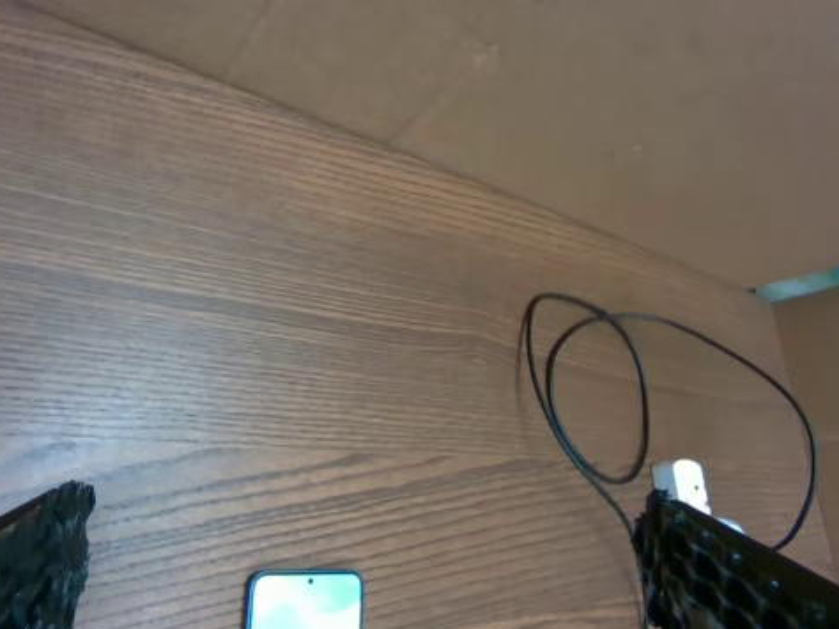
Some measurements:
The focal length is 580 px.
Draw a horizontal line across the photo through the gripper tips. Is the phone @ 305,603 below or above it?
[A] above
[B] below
B

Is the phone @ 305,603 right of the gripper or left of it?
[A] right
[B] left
B

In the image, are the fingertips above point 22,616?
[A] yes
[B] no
A

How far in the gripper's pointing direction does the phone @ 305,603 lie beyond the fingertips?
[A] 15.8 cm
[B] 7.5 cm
A

